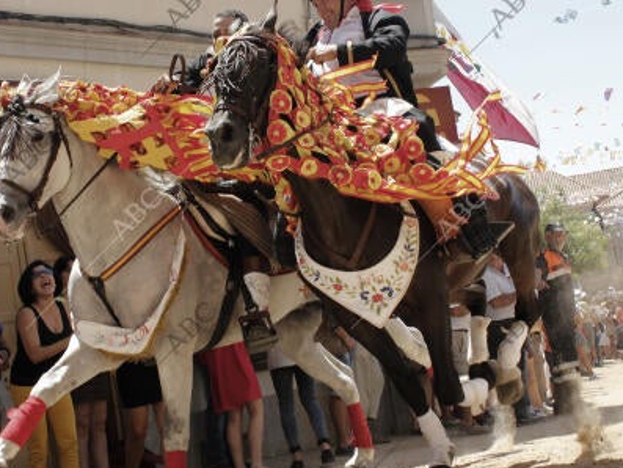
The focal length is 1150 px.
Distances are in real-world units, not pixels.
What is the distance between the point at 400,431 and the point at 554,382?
447 cm

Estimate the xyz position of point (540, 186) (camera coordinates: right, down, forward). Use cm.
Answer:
(1094, -228, 5544)

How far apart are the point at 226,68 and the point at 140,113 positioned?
1.16m

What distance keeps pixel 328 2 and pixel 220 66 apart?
159cm

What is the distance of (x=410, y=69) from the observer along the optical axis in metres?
7.22

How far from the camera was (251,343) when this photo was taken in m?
7.35

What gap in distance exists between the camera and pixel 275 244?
21.5 ft

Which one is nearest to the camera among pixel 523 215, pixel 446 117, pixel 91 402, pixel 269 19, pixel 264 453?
pixel 269 19

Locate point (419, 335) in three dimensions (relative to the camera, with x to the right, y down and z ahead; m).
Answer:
(0.68, 0.64, 7.25)

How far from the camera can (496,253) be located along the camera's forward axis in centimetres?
787

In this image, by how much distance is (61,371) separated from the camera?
20.3 ft

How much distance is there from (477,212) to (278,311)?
1.39m

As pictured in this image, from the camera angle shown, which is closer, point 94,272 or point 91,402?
point 94,272

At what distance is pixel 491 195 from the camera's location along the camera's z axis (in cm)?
705

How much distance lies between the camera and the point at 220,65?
18.6 feet

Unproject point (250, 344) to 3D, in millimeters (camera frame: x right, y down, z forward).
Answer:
(-394, 712, 7376)

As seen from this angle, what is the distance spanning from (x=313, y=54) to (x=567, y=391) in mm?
3046

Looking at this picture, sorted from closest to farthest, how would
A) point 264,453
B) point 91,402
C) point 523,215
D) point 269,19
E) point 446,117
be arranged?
point 269,19, point 523,215, point 91,402, point 264,453, point 446,117

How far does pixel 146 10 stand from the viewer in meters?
11.5

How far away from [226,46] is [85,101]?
1206mm

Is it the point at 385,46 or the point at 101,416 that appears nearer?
the point at 385,46

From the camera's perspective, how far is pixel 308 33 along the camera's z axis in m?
7.08

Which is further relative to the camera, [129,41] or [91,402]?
[129,41]
